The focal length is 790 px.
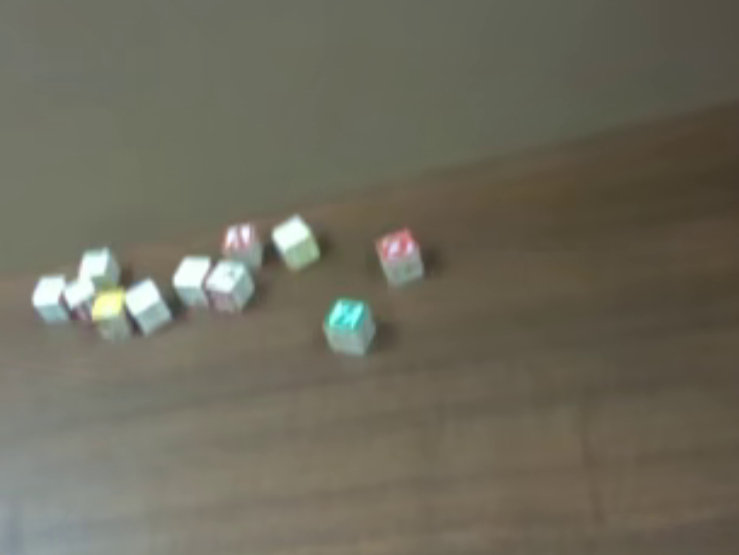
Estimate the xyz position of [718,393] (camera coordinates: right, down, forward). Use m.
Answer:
(0.229, 0.079, 0.552)

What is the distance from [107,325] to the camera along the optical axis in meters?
0.712

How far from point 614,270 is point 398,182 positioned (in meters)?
0.230

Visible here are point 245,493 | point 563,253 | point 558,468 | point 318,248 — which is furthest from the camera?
point 318,248

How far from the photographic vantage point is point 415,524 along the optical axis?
0.525m

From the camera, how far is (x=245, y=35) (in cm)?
66.5

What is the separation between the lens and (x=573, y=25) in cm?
68.7

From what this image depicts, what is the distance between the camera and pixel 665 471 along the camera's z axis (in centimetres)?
52.0

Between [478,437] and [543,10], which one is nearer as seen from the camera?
[478,437]

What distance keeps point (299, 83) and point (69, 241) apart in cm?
30.5

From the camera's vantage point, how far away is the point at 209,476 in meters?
0.587

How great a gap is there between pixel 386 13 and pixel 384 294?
0.231 metres

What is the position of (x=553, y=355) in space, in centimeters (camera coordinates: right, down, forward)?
(13.4, 5.9, 60.3)

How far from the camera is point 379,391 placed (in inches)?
24.07

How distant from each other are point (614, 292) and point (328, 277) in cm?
23.8

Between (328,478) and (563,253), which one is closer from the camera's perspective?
(328,478)

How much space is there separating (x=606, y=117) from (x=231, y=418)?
0.432 meters

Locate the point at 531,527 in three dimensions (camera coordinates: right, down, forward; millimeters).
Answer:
(102, 159, 509)

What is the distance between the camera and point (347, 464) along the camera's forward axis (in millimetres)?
570

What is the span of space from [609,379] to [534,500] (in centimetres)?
11.0

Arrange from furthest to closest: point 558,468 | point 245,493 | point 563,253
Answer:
point 563,253
point 245,493
point 558,468

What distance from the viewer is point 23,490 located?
2.011 ft

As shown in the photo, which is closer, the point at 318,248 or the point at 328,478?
the point at 328,478
